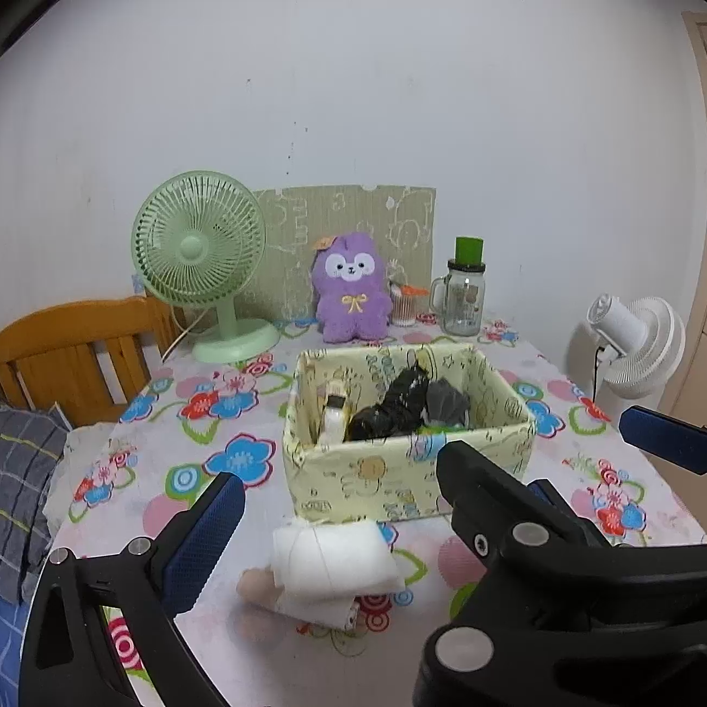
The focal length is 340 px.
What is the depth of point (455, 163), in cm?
58.4
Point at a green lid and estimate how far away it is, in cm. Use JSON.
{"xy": [470, 249], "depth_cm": 55.5}
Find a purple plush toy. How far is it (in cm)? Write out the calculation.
Location: (355, 305)
Edge pixels: (317, 292), (385, 283)
Apparent size = √((385 - 317)² + (292 - 283)²) = 69 px
Actual size ≈ 12.6 cm
Depth = focal length · actual size / apparent size = 340 · 12.6 / 69 = 62.1 cm
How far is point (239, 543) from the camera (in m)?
0.249
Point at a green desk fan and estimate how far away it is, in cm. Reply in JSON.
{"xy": [198, 241], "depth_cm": 38.5}
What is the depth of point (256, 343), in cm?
56.3
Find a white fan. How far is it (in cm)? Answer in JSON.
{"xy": [642, 337], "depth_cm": 63.7}
